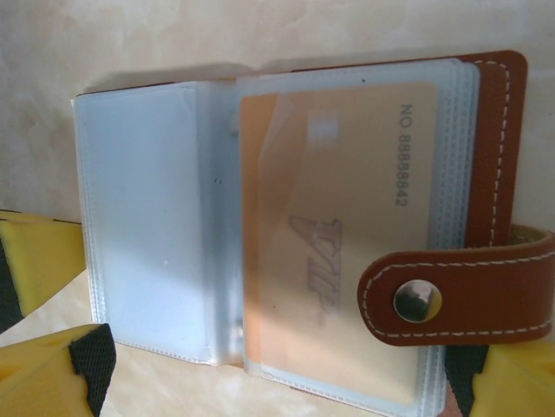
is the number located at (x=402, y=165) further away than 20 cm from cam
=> nope
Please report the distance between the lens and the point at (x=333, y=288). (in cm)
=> 9.5 cm
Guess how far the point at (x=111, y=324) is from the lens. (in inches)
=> 5.6 in
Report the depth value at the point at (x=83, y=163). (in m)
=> 0.135 m
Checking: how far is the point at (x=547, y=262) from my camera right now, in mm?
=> 66 mm
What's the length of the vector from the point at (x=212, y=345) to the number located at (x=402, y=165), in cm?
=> 8.8 cm
